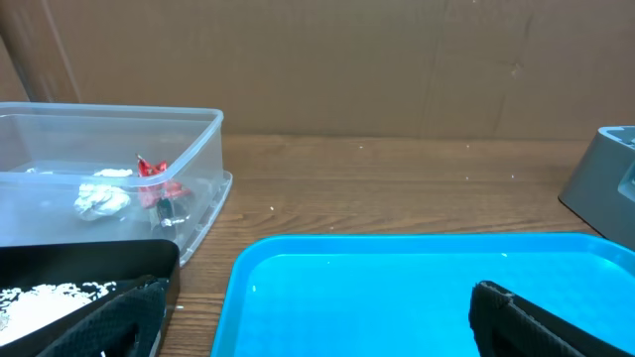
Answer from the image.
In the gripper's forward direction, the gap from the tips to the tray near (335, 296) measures 146 mm.
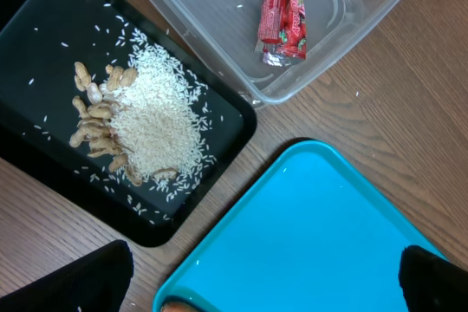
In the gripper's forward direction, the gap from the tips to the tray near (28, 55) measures 231 mm.
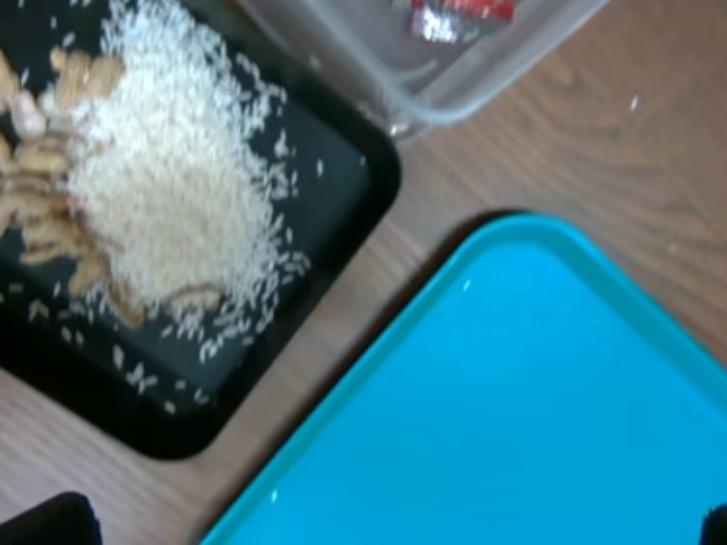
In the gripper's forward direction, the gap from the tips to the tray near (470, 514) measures 201 mm.
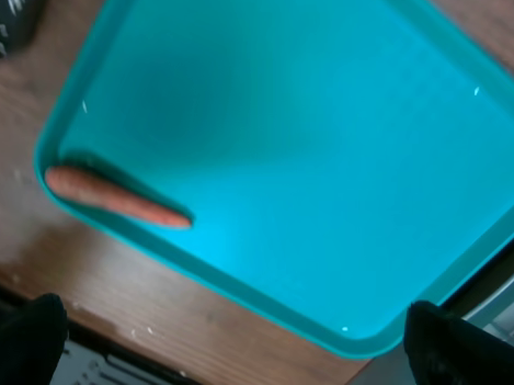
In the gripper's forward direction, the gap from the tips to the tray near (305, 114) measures 227 mm.
